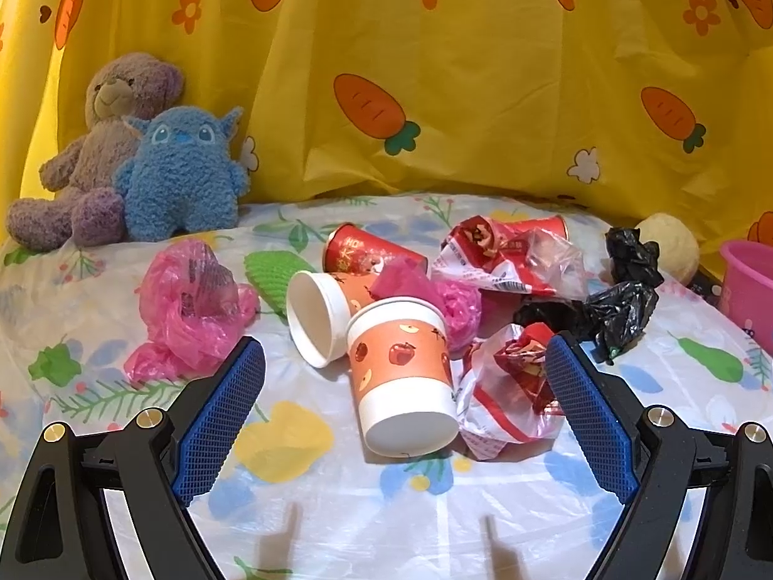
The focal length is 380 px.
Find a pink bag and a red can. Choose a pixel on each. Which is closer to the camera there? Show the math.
Pink bag: pixel (196, 312), depth ~ 24.8 cm
Red can: pixel (352, 250), depth ~ 34.0 cm
Compare the depths: 24.8 < 34.0
Answer: pink bag
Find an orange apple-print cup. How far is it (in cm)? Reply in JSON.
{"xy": [398, 349], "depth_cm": 21.1}
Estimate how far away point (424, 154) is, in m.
0.612
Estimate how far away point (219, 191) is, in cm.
47.5
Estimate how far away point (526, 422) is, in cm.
19.1
